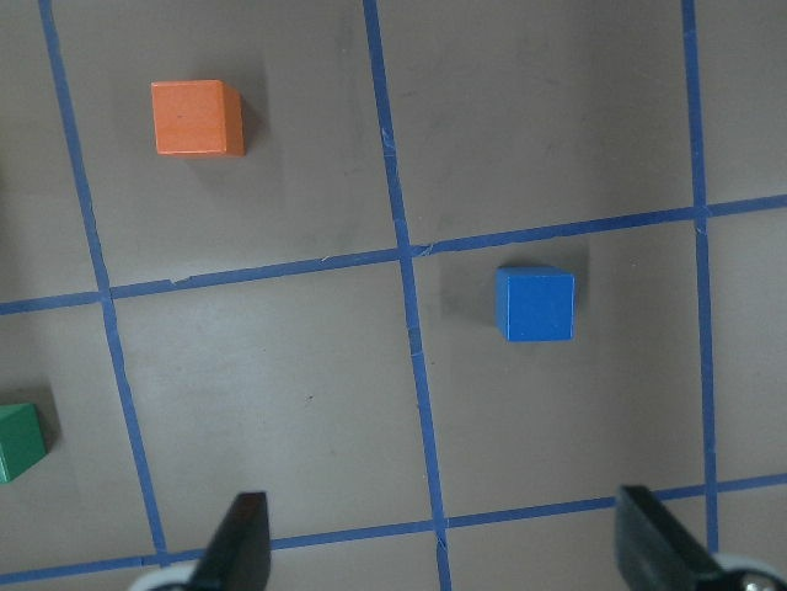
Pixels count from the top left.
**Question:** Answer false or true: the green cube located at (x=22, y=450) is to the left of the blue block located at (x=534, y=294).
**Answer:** true

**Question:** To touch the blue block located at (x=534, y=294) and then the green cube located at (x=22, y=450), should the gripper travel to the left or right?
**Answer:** left

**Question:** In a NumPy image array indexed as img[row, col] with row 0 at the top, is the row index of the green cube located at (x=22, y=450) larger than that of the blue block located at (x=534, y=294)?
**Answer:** yes

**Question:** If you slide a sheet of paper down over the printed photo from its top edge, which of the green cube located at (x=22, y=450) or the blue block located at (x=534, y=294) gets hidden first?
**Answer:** the blue block

